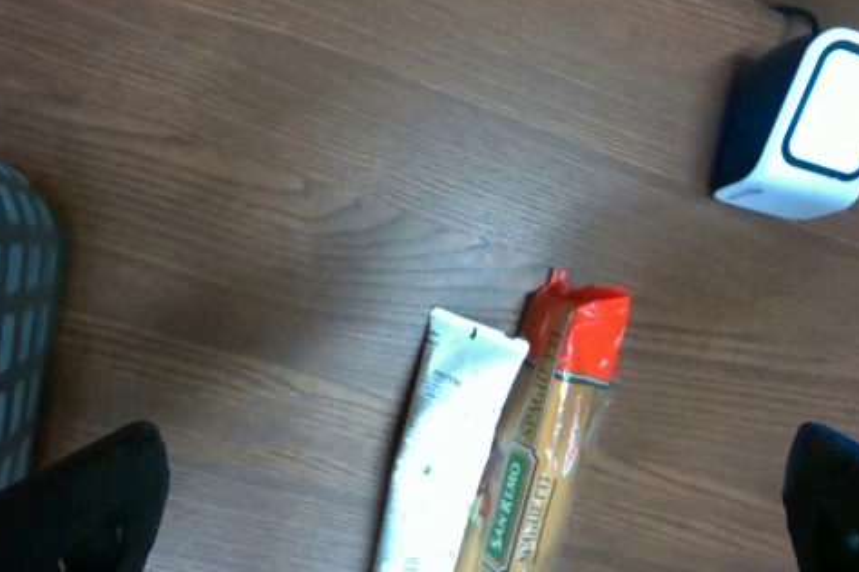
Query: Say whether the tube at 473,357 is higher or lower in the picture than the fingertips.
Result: Higher.
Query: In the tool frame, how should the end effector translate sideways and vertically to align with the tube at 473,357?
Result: 0.4 centimeters to the right, then 15.8 centimeters down.
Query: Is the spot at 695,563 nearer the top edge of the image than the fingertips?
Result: No.
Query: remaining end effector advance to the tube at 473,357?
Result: 23.9 centimeters.
